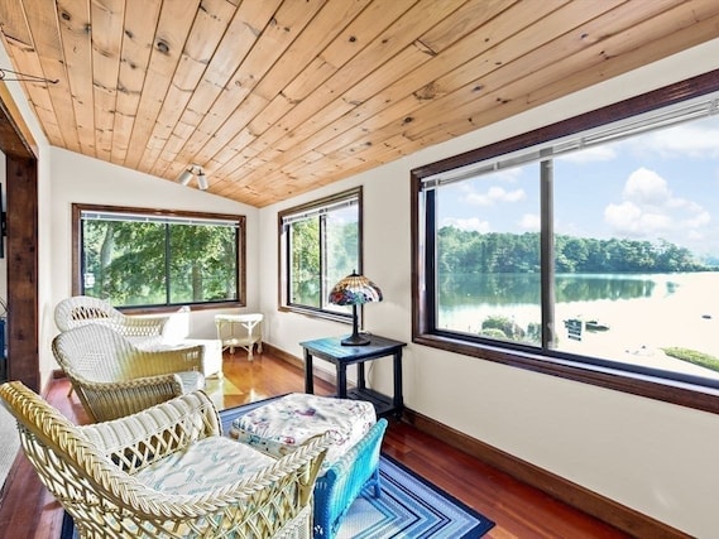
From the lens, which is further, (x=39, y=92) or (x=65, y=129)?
(x=65, y=129)

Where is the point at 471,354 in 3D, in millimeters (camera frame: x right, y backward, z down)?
(710, -2388, 532)

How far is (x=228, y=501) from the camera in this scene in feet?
3.30

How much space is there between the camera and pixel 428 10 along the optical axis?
143 centimetres

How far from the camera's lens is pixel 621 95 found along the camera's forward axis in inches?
65.9

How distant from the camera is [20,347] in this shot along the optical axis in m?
3.11

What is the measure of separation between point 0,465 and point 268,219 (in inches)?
141

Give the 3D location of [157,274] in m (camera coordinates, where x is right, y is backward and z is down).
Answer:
(-2.57, -5.04, 0.06)

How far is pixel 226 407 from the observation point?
330cm

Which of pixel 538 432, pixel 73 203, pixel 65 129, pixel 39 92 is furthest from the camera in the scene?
pixel 73 203

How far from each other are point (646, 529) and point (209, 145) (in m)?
3.70

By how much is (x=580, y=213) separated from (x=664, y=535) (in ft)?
4.82

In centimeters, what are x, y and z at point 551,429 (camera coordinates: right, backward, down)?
(100, -196, 83)

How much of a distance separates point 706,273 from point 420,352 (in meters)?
1.71

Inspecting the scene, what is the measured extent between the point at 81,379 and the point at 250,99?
1.80 m

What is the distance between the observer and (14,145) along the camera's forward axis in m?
2.73

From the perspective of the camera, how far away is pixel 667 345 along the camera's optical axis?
5.42 feet

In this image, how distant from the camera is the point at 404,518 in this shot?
1805mm

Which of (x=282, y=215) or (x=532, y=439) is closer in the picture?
(x=532, y=439)

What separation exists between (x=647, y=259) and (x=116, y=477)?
7.06ft

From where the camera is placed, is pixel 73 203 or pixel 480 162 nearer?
pixel 480 162

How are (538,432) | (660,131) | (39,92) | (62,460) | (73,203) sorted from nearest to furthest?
1. (62,460)
2. (660,131)
3. (538,432)
4. (39,92)
5. (73,203)

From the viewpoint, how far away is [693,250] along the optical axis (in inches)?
62.0
